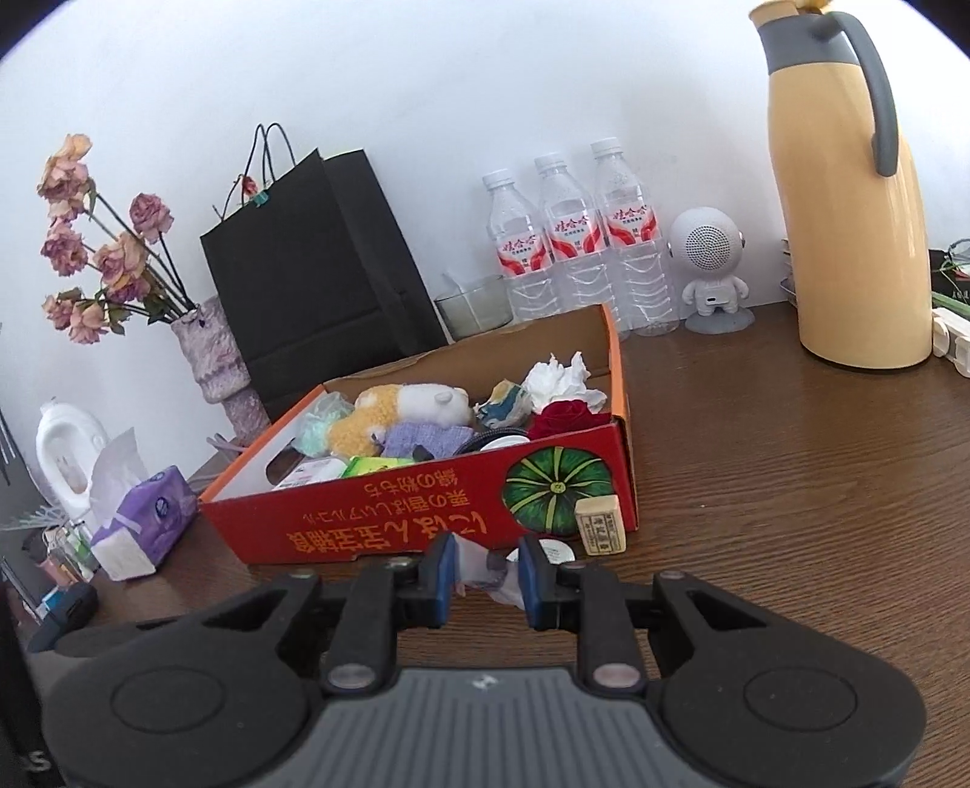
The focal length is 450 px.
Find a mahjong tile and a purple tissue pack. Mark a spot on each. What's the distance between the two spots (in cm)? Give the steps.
Mahjong tile: at (598, 525), depth ≈ 21.9 cm
Purple tissue pack: at (142, 525), depth ≈ 38.3 cm
Difference in the image plane ≈ 43.8 cm
Depth difference = 38.3 − 21.9 = 16.4 cm
Straight-line distance = √(difference in the image plane² + depth difference²) = √(43.8² + 16.4²) = 46.8 cm
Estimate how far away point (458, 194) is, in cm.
49.1
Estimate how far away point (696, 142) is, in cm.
38.7
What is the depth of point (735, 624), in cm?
7.0
